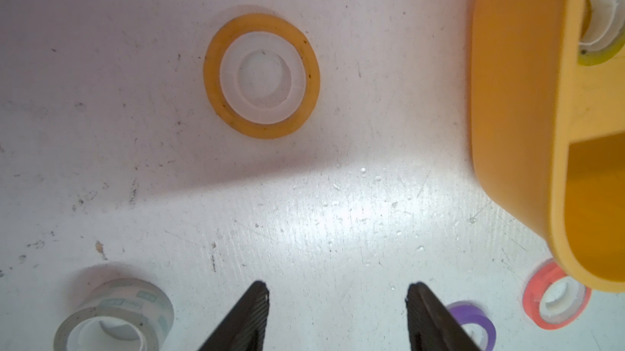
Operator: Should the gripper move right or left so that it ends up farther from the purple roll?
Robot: left
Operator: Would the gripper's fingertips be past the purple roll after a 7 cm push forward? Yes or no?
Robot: yes
